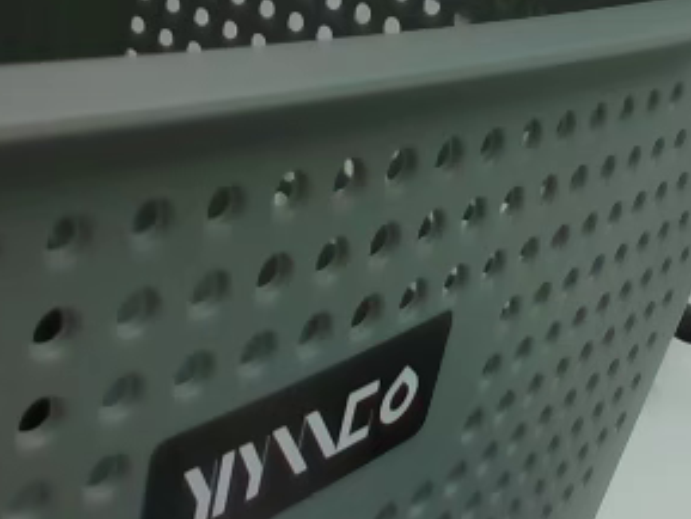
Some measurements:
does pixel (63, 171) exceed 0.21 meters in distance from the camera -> no
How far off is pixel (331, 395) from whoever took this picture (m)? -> roughly 0.188 meters
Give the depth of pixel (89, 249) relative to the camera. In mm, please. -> roughly 142 millimeters
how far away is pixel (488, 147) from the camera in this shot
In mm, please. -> roughly 194 millimeters
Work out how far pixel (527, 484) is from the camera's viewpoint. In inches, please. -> roughly 10.6 inches
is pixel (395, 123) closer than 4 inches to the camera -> no
